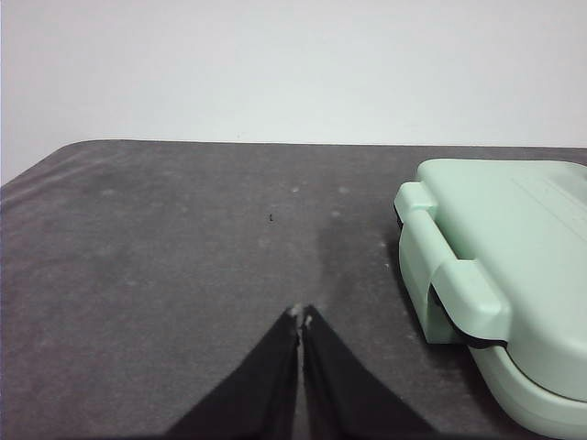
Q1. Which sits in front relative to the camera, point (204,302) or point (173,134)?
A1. Point (204,302).

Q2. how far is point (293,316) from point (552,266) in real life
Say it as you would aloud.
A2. One hundred ninety-eight millimetres.

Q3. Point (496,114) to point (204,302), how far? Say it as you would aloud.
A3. Six hundred one millimetres.

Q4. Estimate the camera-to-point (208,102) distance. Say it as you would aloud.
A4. Six hundred eighty-seven millimetres.

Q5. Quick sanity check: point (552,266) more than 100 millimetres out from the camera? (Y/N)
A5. Y.

